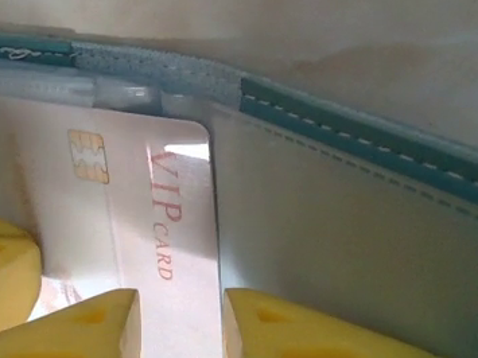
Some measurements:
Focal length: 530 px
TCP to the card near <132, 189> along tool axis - 20 mm
